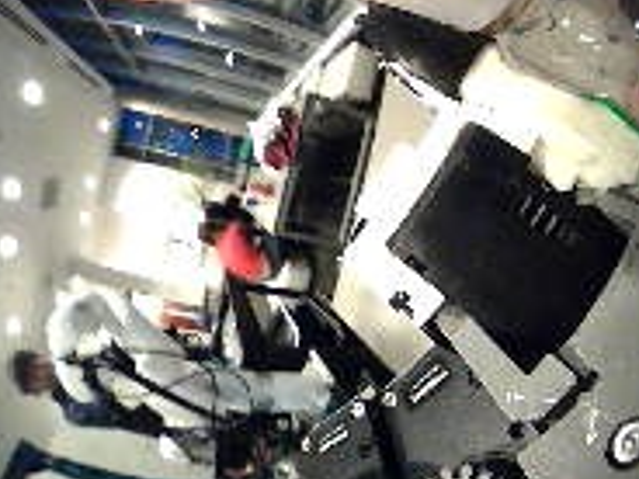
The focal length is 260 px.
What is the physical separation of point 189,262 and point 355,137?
18.340 ft

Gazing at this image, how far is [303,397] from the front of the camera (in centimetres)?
57.7

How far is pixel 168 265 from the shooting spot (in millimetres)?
5996

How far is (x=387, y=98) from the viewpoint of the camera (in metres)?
0.70

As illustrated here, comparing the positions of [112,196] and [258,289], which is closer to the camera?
[258,289]

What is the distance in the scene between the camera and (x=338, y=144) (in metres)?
2.46

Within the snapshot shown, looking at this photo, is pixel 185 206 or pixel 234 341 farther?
pixel 185 206

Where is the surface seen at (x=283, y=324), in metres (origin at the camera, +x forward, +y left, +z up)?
(1.199, 0.164, -0.398)

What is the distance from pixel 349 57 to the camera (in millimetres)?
1838

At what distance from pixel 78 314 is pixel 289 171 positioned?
1351mm

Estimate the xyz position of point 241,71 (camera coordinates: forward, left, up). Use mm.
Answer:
(4108, 1418, 3089)

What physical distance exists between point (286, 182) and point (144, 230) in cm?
591.5

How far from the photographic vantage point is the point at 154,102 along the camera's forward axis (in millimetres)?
4997

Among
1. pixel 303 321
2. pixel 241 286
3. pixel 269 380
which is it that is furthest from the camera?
pixel 241 286

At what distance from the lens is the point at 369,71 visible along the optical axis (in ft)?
6.04

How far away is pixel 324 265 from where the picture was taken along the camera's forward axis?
7.256 feet

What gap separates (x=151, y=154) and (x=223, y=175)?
204.4 centimetres

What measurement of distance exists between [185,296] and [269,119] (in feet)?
19.68

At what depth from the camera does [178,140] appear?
5944 mm

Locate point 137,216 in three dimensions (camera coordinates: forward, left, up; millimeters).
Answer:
(5666, 4538, 463)

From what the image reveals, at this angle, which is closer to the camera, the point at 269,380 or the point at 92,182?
the point at 269,380

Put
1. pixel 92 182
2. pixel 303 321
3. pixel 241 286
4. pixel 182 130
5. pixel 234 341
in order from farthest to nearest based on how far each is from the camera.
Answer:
pixel 182 130
pixel 92 182
pixel 241 286
pixel 303 321
pixel 234 341

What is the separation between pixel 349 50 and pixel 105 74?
5.93 meters
